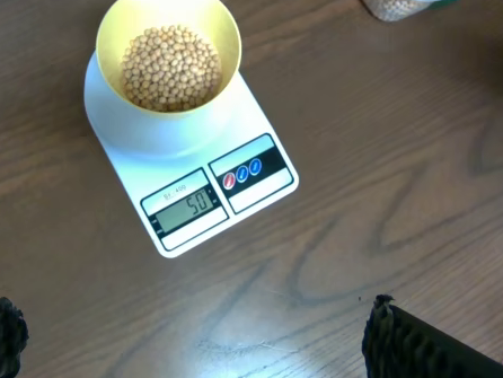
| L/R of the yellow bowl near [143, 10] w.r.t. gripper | left |
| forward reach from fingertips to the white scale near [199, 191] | 24.1 centimeters |
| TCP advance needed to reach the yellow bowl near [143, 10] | 29.2 centimeters |
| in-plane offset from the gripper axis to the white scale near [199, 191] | right by 0.1 centimeters / down by 7.6 centimeters |
